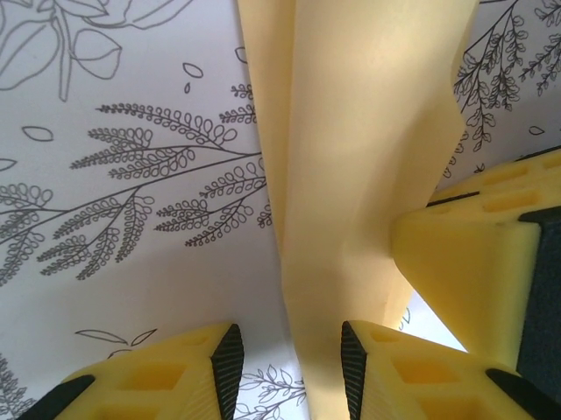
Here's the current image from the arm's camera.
With respect to the gripper tips, the lateral displacement of the paper seen at <351, 131> is 14 millimetres right.
In the tool frame, the up-or-down offset from the tool line to the paper seen at <351, 131> is 53 millimetres up.
Depth-wise, along the approach, the paper seen at <351, 131> lies in front of the fingers by 13 millimetres.
